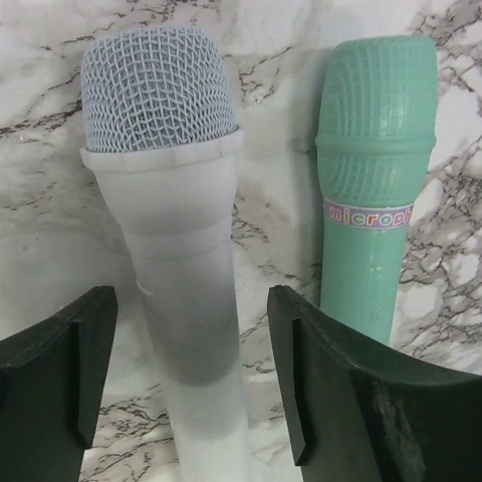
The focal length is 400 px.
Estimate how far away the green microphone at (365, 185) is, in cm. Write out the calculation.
True size ≈ 4.0 cm
Endpoints: (319, 178), (419, 193)
Apparent size = √((419 − 319)² + (193 − 178)²) = 101 px
Depth = focal length × true size ÷ apparent size = 400 × 4.0 ÷ 101 = 15.8 cm
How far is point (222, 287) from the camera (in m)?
0.131
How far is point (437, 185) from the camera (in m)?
0.223
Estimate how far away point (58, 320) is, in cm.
10.5
